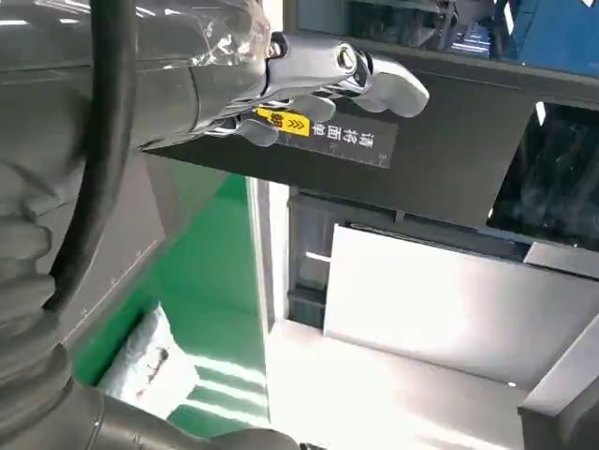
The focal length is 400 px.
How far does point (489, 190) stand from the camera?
0.363 metres

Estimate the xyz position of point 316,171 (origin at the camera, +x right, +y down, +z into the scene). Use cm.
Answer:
(1.9, -5.6, 42.0)

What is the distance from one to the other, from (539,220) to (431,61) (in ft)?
0.586

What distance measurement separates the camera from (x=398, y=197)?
0.402 m

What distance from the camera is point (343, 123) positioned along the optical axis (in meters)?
0.376

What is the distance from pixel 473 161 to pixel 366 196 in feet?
0.365

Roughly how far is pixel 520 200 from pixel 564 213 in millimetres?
41

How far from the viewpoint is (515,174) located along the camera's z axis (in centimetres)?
34.4

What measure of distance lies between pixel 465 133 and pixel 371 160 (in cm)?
9.1

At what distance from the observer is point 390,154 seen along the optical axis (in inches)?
14.85

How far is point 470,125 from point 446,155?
34 mm

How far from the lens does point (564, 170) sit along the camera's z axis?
0.326 m

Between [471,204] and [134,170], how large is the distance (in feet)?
1.300

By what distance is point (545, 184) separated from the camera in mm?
339

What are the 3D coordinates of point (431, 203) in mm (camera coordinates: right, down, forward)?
(133, -21, 393)

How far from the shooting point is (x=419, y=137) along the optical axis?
35.6cm

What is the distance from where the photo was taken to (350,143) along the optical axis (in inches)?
15.20

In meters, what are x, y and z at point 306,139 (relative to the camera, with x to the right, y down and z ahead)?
(0.008, -0.085, 0.401)
